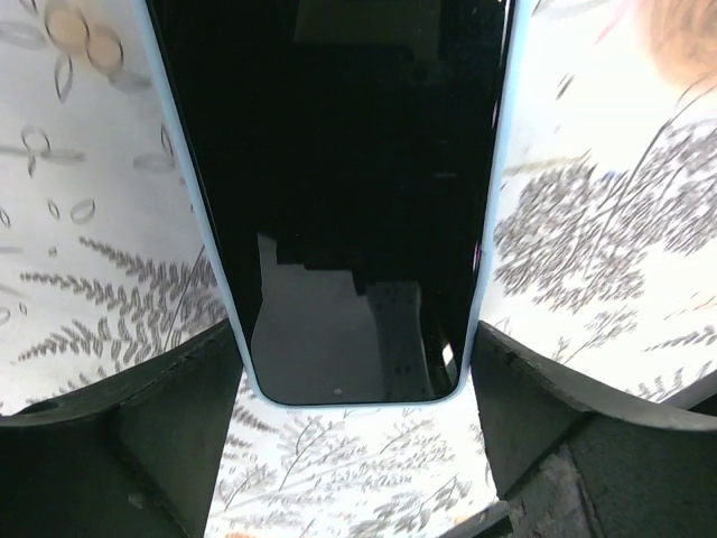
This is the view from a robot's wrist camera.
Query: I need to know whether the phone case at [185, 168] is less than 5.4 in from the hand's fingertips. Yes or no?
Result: yes
